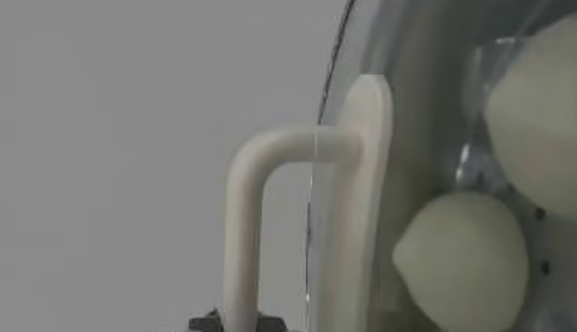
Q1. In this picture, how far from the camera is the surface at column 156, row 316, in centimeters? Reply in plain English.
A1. Seen from the camera, the surface at column 156, row 316 lies at a depth of 52.3 cm.

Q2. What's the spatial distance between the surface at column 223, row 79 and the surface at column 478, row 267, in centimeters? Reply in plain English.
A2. The actual distance between the surface at column 223, row 79 and the surface at column 478, row 267 is close to 32.1 cm.

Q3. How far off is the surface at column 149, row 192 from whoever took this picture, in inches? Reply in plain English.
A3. The distance between the lens and the surface at column 149, row 192 is 20.0 in.

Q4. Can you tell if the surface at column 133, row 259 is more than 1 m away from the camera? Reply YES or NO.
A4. NO

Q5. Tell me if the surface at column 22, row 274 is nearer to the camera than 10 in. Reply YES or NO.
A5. NO

